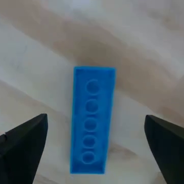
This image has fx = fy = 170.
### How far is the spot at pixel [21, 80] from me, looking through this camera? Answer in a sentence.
It's about 5.4 inches away.

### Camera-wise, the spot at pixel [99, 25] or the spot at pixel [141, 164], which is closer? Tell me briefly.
The spot at pixel [99, 25], it seems.

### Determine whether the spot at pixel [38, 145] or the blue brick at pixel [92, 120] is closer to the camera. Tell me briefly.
Should be the spot at pixel [38, 145].

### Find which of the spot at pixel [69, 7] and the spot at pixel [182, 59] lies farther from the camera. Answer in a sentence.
The spot at pixel [182, 59] is deeper.

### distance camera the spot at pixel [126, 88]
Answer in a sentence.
I'd estimate 5.9 inches.

